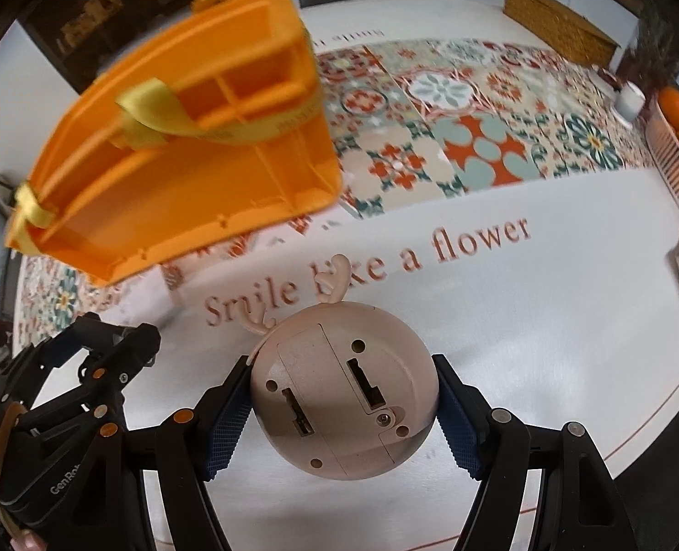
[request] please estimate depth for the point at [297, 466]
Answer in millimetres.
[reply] In this image, the depth of the point at [297, 466] is roughly 89 millimetres.
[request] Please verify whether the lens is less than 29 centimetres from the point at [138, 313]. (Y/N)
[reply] Y
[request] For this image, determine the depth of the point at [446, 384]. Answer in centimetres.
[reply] Seen from the camera, the point at [446, 384] lies at a depth of 9.0 centimetres.
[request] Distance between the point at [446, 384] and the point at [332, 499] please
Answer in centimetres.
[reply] From the point at [446, 384] to the point at [332, 499] it is 14.5 centimetres.
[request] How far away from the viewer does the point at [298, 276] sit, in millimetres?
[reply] The point at [298, 276] has a depth from the camera of 211 millimetres.
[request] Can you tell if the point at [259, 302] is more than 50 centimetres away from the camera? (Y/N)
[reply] N
